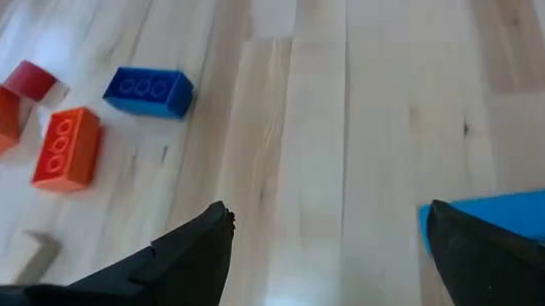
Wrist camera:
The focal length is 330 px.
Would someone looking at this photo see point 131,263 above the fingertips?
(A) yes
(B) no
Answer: (B)
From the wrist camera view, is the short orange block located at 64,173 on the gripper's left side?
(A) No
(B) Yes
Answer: (B)
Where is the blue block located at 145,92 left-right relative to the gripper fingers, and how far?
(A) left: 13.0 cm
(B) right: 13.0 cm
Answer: (A)
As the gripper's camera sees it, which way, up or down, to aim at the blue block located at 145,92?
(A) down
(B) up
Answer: (B)
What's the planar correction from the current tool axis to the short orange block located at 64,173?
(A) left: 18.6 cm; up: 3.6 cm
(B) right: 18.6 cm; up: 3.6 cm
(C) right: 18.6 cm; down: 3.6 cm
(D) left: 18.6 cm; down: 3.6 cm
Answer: (D)
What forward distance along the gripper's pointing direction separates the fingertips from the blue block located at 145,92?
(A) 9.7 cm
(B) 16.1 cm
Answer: (B)
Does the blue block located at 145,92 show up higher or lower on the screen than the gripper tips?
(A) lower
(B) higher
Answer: (B)
